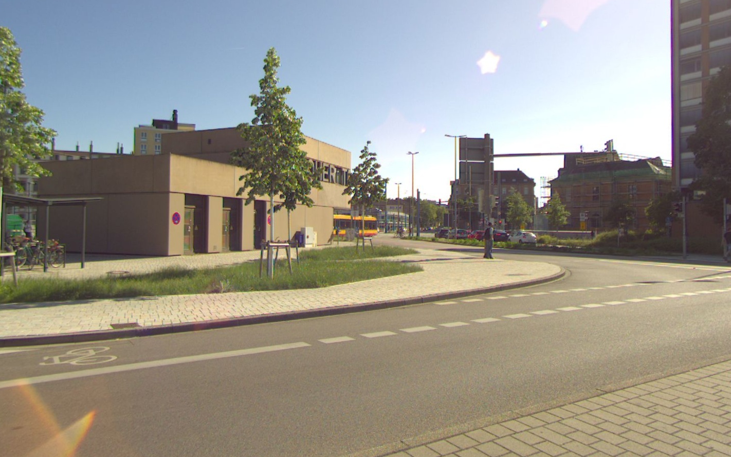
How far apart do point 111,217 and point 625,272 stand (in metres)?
21.7

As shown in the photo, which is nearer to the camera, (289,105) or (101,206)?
(289,105)

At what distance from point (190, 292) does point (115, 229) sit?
15.5 m

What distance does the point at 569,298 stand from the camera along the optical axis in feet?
33.2

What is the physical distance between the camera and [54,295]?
10191mm

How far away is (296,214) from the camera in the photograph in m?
34.4

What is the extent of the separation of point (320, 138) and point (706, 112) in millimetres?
36395

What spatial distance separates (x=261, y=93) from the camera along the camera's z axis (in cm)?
1346

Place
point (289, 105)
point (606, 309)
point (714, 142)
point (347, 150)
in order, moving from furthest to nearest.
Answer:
1. point (714, 142)
2. point (347, 150)
3. point (289, 105)
4. point (606, 309)

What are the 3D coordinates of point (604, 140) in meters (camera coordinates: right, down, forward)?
(13.50, -4.83, 29.65)

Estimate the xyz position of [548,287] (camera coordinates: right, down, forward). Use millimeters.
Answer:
(4228, 1300, 12157)

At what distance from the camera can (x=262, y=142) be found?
1419 cm

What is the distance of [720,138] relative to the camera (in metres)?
46.2

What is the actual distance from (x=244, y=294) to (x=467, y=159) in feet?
62.5

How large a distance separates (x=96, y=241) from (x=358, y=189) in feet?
43.7

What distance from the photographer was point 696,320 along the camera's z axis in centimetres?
786

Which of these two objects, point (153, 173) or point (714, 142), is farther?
point (714, 142)

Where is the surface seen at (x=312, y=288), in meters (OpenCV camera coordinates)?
(-1.20, 1.28, 11.26)

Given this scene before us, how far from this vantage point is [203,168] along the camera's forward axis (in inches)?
984

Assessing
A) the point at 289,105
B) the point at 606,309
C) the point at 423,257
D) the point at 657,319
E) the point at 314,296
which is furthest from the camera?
the point at 423,257

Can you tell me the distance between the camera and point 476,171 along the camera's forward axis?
27024mm

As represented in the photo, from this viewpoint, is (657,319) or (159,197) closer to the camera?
(657,319)

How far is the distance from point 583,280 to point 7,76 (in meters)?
14.7
